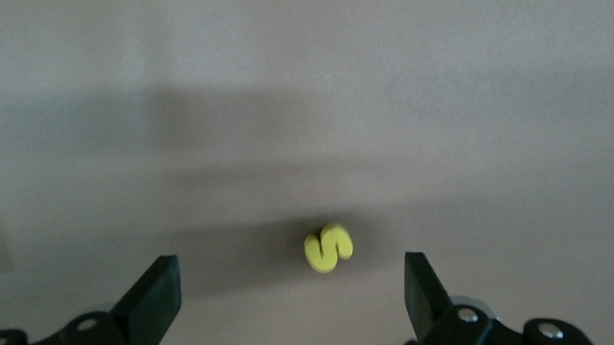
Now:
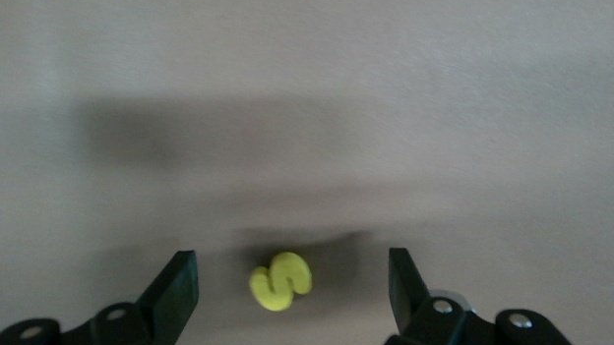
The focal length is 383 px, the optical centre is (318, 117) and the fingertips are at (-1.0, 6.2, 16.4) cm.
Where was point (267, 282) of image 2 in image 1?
[319, 248]
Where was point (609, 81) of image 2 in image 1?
[601, 87]
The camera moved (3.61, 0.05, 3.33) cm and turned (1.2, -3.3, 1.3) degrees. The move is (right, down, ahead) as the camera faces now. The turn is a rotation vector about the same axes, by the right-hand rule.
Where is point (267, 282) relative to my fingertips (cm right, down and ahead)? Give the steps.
Match in image 1: (319, 248)
Lens distortion: small
With the camera's turn undone = (319, 248) rotated by (-1.2, 3.3, -1.3) degrees = (344, 257)
Parallax in x = 344 − 267 = 77 px
Pixels from centre = 344 − 318 = 26 px
Depth = (focal length × move right − pixels from centre × move ahead) ÷ parallax = (383 × 3.61 − 26 × 3.33) ÷ 77 = (1382.63 − 86.58) ÷ 77 = 1296.05 ÷ 77 = 16.8 cm
Right of the camera = (x − centre x) × depth ÷ focal length = (267 − 318) × 16.8 ÷ 383 = -2.2 cm
Down from the camera = (y − centre y) × depth ÷ focal length = (282 − 117) × 16.8 ÷ 383 = 7.2 cm
From the fingertips = (right, down, depth) − fingertips = (-2.2, 7.2, 16.8) − (-1.0, 6.2, 16.4) = (-1.2, 1.0, 0.4) cm
Would closing now pinch that exact spot? maybe
